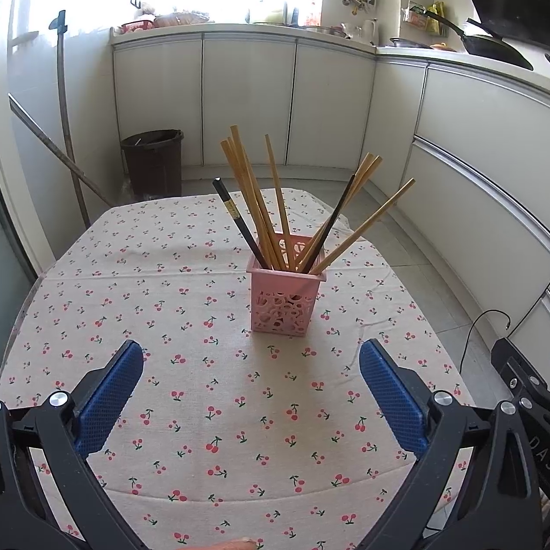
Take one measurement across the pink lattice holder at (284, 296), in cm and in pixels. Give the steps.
Actual span ~ 7.0 cm
Edges: (251, 292), (314, 307)
Apparent span = sqrt((314 - 251)**2 + (307 - 292)**2) = 65 px
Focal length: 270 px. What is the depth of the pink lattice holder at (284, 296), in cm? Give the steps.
Depth = focal length * actual span / apparent span = 270 * 7.0 / 65 = 29.1 cm
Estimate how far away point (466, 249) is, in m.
0.649
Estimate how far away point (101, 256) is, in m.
0.419
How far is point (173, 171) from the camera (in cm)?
98.1
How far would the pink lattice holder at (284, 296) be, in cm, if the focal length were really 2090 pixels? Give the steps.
Depth = focal length * actual span / apparent span = 2090 * 7.0 / 65 = 225.1 cm
